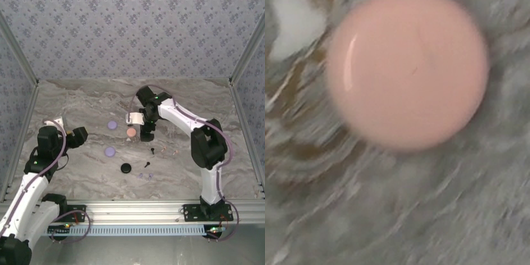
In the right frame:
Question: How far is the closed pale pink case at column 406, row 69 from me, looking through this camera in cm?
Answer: approximately 14.8 centimeters

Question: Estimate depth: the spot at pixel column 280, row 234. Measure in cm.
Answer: approximately 16.5 centimeters

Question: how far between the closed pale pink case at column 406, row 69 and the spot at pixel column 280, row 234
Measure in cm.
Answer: approximately 7.0 centimeters

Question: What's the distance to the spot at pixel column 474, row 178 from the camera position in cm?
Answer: approximately 17.8 centimeters

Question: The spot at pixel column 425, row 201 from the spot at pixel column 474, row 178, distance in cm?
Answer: approximately 1.9 centimeters

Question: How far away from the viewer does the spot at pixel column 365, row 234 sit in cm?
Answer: approximately 17.2 centimeters

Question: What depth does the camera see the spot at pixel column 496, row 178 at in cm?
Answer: approximately 17.9 centimeters

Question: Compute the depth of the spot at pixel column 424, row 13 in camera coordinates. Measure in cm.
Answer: approximately 14.7 centimeters

